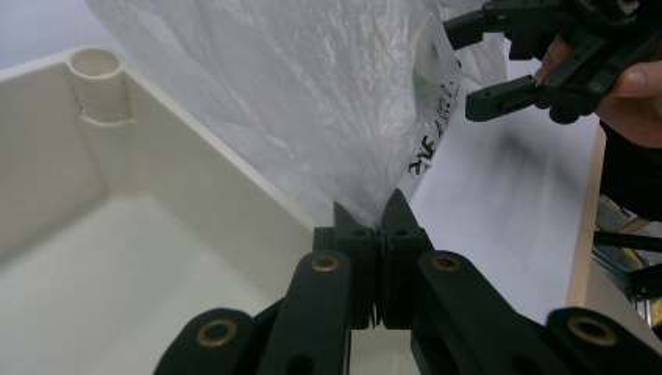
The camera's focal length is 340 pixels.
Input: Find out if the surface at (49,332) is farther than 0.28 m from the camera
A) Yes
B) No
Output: B
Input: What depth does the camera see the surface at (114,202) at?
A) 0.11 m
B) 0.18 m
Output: B
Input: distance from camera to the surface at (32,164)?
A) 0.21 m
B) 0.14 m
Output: B
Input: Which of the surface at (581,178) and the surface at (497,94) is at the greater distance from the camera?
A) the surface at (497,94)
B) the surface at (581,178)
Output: B
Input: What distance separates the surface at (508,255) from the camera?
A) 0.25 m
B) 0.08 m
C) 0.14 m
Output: A
